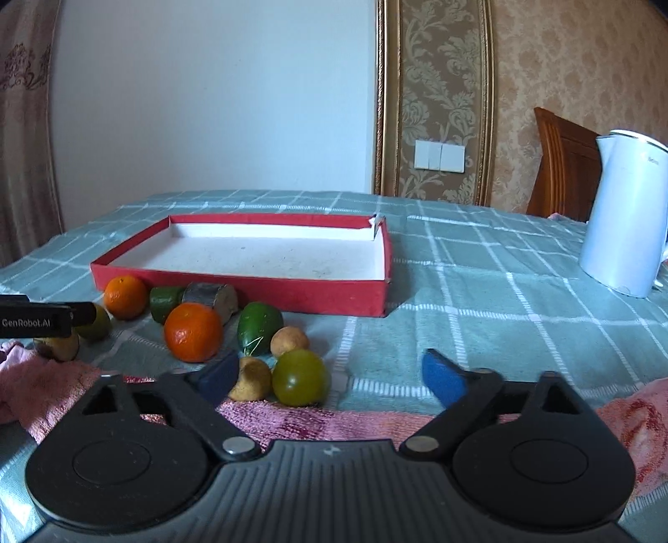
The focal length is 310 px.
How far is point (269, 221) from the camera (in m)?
0.42
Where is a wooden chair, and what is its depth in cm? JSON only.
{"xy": [564, 163], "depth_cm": 84.6}
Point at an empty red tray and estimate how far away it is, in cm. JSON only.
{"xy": [251, 290], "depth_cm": 25.4}
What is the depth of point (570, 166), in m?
0.86
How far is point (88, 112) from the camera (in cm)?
77.0
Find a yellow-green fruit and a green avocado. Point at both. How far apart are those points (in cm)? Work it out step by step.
Yellow-green fruit: at (299, 378), depth ≈ 16.3 cm
Green avocado: at (260, 322), depth ≈ 21.1 cm
Difference in the image plane ≈ 4.0 cm
Depth difference = 21.1 - 16.3 = 4.8 cm
Distance = √(difference in the image plane² + depth difference²) = √(4.0² + 4.8²) = 6.2 cm
